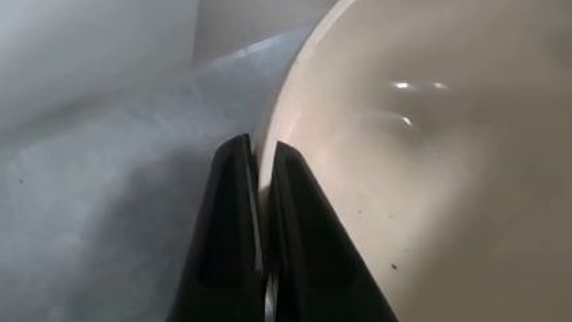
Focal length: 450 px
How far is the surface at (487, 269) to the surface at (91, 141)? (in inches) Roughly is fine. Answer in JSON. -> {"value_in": 24}
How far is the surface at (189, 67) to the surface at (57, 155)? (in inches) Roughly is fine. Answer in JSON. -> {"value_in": 10}
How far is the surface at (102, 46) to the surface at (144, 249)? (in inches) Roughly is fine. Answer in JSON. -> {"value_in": 15}
